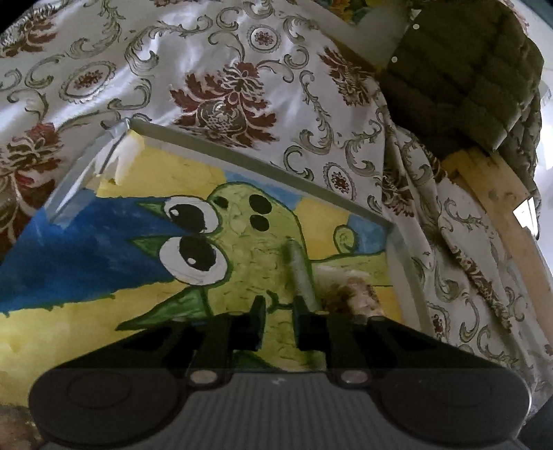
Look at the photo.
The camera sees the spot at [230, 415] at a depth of 4.5cm.
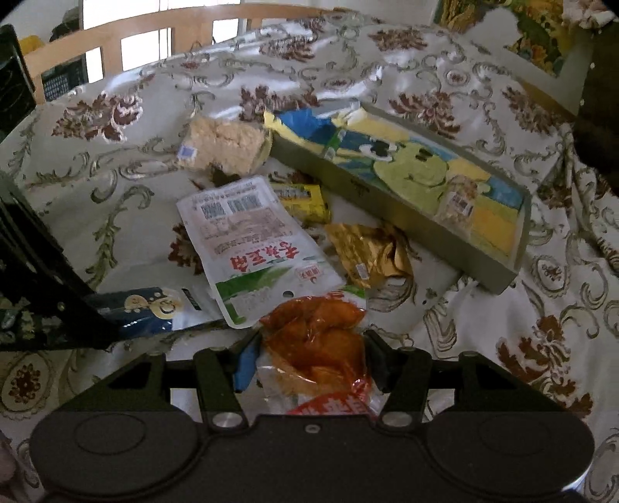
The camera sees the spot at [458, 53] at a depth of 54.1cm.
